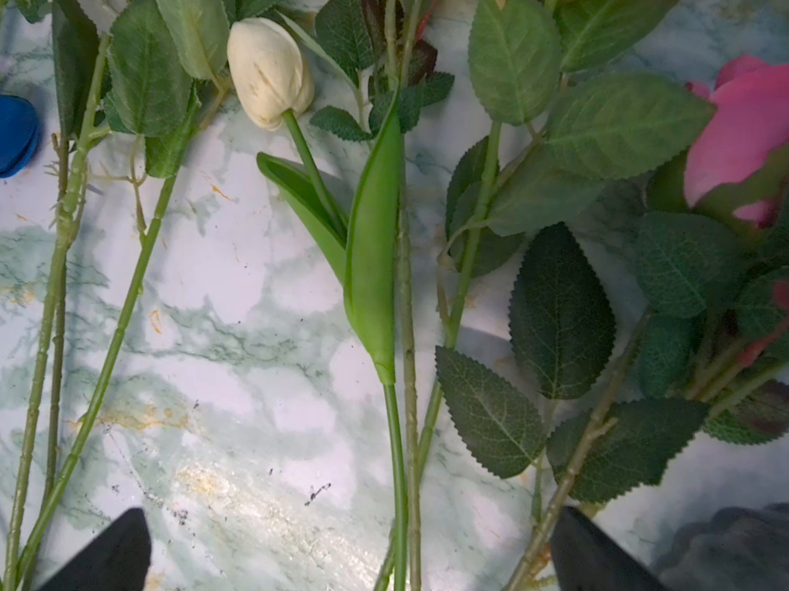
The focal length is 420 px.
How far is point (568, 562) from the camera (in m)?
0.085
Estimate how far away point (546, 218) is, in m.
0.166
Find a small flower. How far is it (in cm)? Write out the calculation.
Location: (268, 66)
Edge pixels: (234, 84), (303, 56)
Span in the image = √((303 - 234)² + (84 - 56)²) = 74 px
Physical span ≈ 3.3 cm
Distance from the camera = focal length × physical span / span in the image = 420 × 3.3 / 74 = 18.7 cm
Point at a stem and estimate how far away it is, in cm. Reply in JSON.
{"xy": [600, 424], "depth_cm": 16.0}
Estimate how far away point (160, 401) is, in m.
0.216
